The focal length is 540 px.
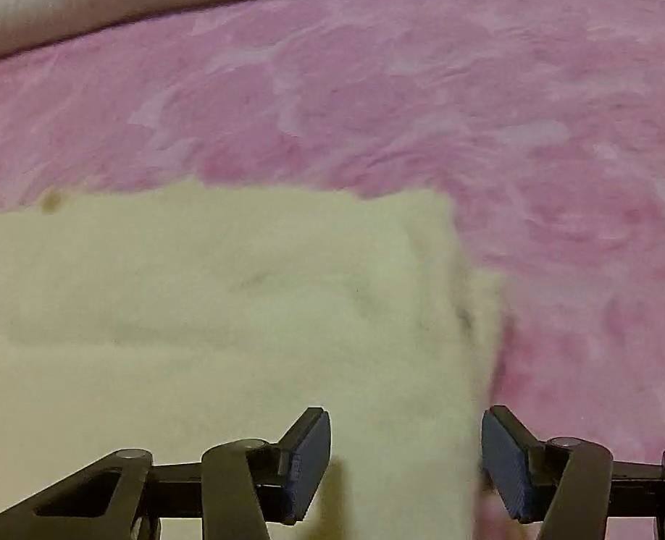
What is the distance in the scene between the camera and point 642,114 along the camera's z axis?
1.269 ft

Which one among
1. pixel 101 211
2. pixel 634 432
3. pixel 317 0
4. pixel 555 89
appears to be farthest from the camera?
pixel 317 0

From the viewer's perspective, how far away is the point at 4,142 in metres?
0.54

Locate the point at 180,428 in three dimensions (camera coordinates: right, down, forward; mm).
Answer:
(-63, 63, 206)

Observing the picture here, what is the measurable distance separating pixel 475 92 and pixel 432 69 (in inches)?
2.51

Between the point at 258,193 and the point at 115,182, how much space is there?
0.552 feet

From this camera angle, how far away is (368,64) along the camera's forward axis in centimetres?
51.0

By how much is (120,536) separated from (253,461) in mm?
36

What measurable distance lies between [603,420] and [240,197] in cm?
23.7

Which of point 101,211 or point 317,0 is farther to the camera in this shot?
point 317,0

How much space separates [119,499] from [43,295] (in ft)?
0.85

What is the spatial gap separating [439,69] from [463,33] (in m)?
0.10

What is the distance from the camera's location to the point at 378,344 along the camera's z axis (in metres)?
0.22

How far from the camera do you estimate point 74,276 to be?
0.30 meters

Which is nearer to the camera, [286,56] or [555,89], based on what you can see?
[555,89]

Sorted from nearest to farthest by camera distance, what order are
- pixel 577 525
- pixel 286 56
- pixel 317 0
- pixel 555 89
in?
1. pixel 577 525
2. pixel 555 89
3. pixel 286 56
4. pixel 317 0

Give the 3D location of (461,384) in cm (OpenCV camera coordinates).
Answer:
(4.7, 4.2, 19.2)

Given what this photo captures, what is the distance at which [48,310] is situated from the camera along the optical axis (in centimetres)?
28.0

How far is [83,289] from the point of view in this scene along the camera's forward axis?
0.29 m

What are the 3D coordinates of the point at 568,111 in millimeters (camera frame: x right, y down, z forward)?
(190, -133, 401)

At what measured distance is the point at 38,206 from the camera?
0.37m

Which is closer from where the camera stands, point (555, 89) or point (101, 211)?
point (101, 211)

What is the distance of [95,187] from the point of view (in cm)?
42.4
